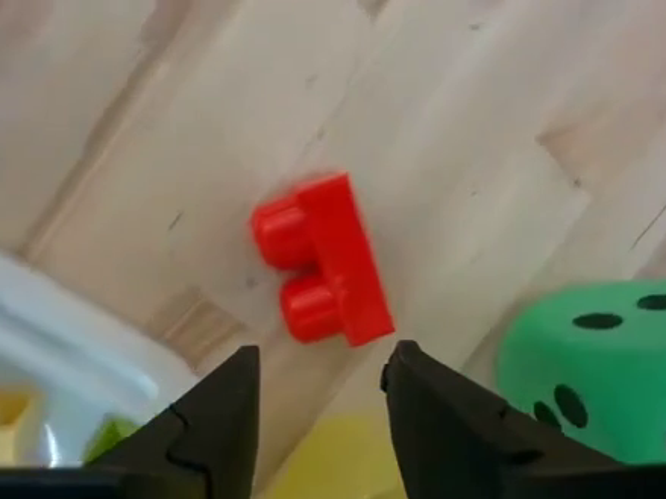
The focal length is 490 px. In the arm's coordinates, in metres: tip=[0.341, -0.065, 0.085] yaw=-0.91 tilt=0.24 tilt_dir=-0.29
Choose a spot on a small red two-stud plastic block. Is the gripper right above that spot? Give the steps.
Small red two-stud plastic block: at (308, 229)
Where the gripper would land: (256, 274)
Gap right in the picture ≈ 0.014 m
Gap up in the picture ≈ 0.022 m
Picture right, in the arm's axes = (cos(yaw), sin(yaw)) = (cos(-0.91), sin(-0.91)) = (0.614, -0.790)
Picture up, in the arm's axes = (-sin(yaw), cos(yaw)) = (0.790, 0.614)
Move = gap right × picture right + gap up × picture up = 0.014 × (0.614, -0.790) + 0.022 × (0.790, 0.614) = (0.026, 0.002) m
Target = tip + move = (0.341, -0.065) + (0.026, 0.002) = (0.367, -0.063) m
Length of the move = √(0.026² + 0.002²) = 0.026 m
Lined up (within 0.02 m)? 0.026 ≥ 0.02, so no
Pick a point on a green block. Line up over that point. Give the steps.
Green block: at (628, 355)
Where the gripper would land: (256, 274)
Gap right in the picture ≈ 0.122 m
Gap up in the picture ≈ -0.021 m
Picture right, in the arm's axes = (cos(yaw), sin(yaw)) = (cos(-0.91), sin(-0.91)) = (0.614, -0.790)
Picture up, in the arm's axes = (-sin(yaw), cos(yaw)) = (0.790, 0.614)
Move = gap right × picture right + gap up × picture up = 0.122 × (0.614, -0.790) + (-0.021) × (0.790, 0.614) = (0.058, -0.109) m
Target = tip + move = (0.341, -0.065) + (0.058, -0.109) = (0.399, -0.174) m
Length of the move = √(0.058² + (-0.109)²) = 0.123 m
Lined up before the move (within 0.02 m)? 0.123 ≥ 0.02, so no
